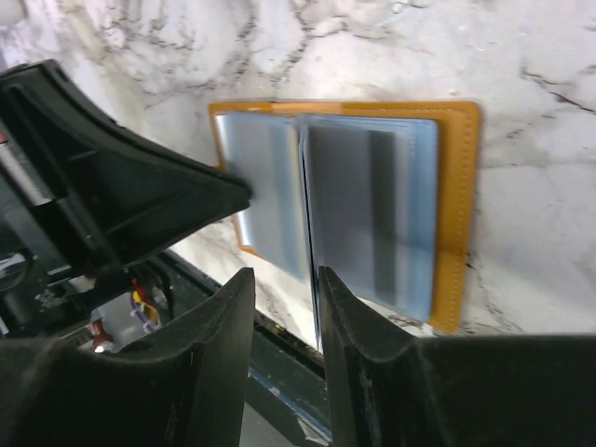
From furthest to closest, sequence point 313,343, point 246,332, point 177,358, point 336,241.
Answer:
1. point 313,343
2. point 336,241
3. point 246,332
4. point 177,358

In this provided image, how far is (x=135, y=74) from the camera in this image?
277 mm

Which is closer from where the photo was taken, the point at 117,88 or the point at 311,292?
the point at 311,292

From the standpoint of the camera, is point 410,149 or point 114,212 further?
point 114,212

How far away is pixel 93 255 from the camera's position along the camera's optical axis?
185 mm

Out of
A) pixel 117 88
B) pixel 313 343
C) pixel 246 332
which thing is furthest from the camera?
pixel 117 88

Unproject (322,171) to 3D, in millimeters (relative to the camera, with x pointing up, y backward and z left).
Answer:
(26, -176, -11)

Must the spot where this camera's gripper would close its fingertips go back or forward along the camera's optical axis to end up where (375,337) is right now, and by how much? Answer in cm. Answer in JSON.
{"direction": "back", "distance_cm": 7.3}

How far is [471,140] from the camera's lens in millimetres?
132

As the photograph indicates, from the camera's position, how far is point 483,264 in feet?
0.499

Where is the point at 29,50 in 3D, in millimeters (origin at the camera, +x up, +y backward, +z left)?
(199, -411, 308)

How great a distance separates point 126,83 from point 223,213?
0.163m

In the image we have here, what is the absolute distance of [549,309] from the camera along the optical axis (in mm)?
141

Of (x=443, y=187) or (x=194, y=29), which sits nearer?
(x=443, y=187)

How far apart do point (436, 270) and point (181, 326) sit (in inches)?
4.52

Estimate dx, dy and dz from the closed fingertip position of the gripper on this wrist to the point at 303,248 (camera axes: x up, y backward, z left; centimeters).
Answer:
(0.7, -5.5, -0.8)

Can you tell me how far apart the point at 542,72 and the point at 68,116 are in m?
0.183

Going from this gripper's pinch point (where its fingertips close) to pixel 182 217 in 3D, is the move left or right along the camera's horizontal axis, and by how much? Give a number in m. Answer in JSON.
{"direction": "left", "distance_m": 0.061}

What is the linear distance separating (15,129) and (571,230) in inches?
8.44

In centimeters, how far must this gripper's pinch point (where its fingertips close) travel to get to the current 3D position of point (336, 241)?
4.8

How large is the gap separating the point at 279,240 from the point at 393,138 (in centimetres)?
9.7

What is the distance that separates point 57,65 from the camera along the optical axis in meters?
0.180

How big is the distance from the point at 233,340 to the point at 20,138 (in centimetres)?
13.0

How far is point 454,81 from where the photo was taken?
0.131 m

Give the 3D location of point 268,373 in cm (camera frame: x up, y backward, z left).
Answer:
(-13.7, -33.7, 2.9)

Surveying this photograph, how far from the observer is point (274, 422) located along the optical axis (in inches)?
14.45

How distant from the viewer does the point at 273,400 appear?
348 mm
